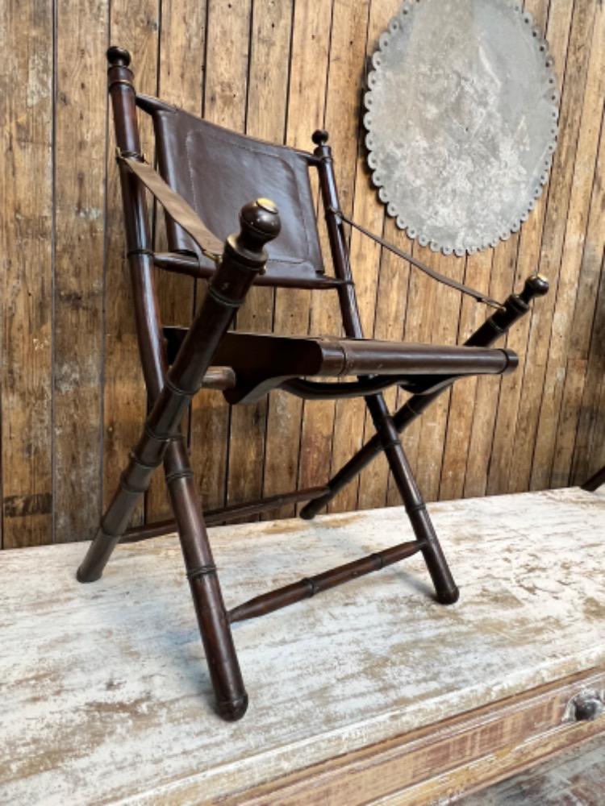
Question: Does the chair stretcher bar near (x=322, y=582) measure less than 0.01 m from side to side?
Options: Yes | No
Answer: No

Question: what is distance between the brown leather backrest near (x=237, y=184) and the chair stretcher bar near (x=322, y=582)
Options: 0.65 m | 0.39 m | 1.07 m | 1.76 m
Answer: 0.65 m

